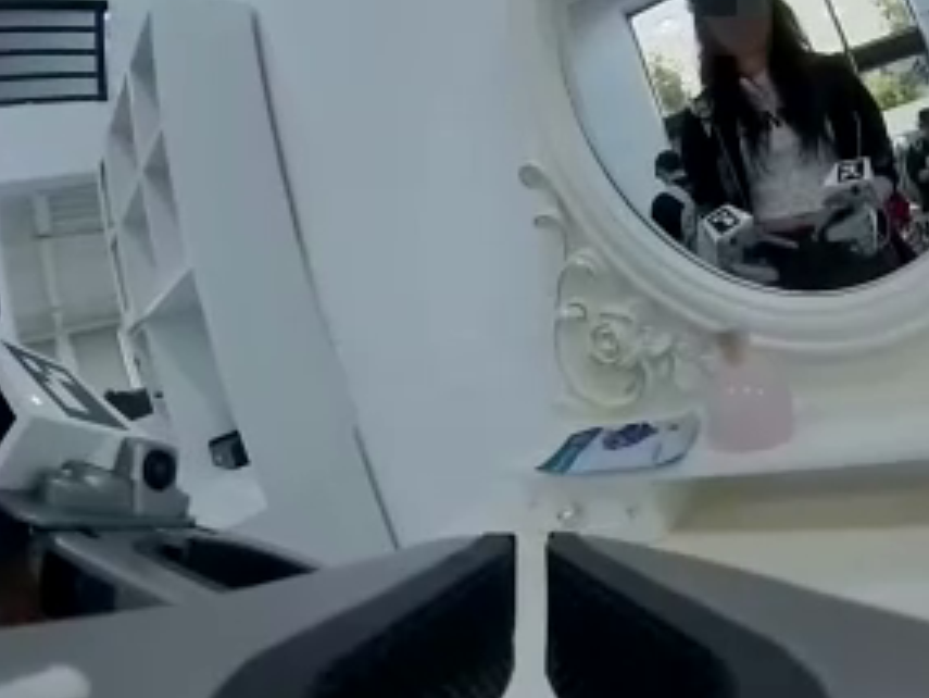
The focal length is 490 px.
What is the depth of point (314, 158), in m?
0.954
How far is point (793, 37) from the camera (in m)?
0.416
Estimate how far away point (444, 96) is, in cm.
68.9
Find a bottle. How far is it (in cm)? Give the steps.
Position in the image: (748, 396)
Endpoints: (705, 401), (790, 401)
Apparent size = 790 − 705 = 85 px
Real size ≈ 7.3 cm
Depth = focal length × real size / apparent size = 490 × 7.3 / 85 = 42.1 cm
